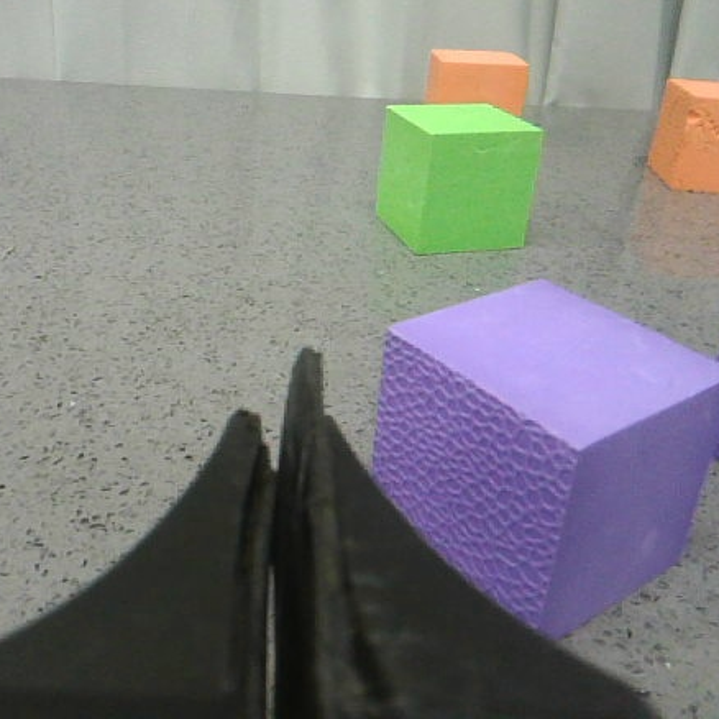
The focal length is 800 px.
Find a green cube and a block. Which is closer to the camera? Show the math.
Green cube: at (458, 161), depth ≈ 38.5 cm
Block: at (549, 430), depth ≈ 16.6 cm
Comparison: 16.6 < 38.5
Closer to the camera: block
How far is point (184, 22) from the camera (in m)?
0.71
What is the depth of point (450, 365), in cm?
18.8
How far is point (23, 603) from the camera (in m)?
0.19
